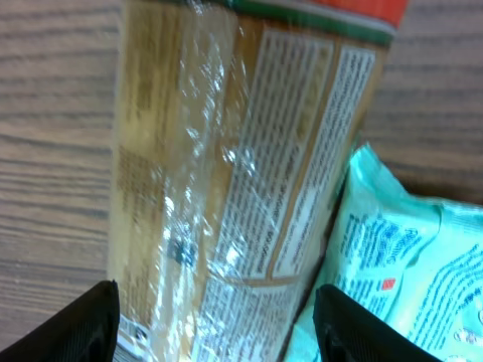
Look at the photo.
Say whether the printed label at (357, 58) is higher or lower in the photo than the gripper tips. higher
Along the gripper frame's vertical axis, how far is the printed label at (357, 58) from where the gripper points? up: 0.065 m
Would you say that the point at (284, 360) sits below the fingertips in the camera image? yes
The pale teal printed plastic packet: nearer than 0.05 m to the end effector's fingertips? no
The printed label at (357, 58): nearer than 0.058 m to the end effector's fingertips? no
